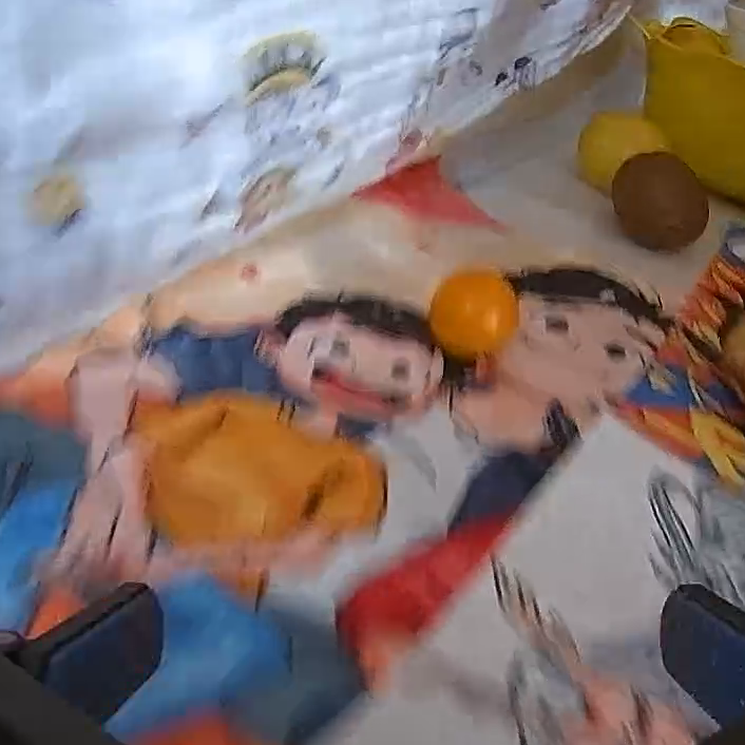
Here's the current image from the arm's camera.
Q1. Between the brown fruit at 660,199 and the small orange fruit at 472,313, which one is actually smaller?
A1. small orange fruit

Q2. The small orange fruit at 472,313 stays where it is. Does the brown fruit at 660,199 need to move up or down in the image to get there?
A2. down

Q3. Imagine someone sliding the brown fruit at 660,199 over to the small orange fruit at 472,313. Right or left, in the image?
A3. left

